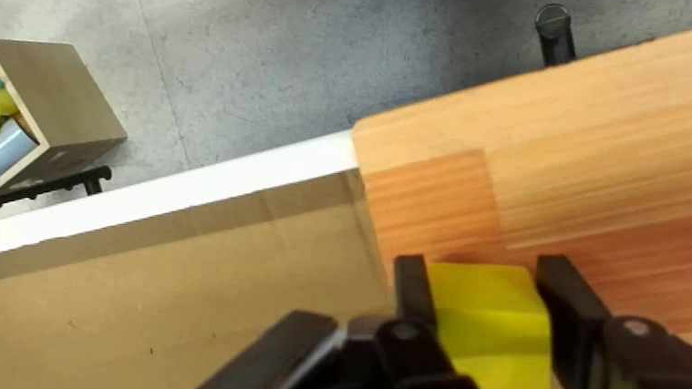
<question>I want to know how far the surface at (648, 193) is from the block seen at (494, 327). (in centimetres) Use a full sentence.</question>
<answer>The direct distance between the surface at (648, 193) and the block seen at (494, 327) works out to 6.1 cm.</answer>
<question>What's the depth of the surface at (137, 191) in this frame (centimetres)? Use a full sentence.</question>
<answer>Looking through the camera, the surface at (137, 191) is about 25.0 cm away.</answer>
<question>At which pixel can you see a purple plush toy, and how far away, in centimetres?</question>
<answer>This photo doesn't show any purple plush toy.</answer>
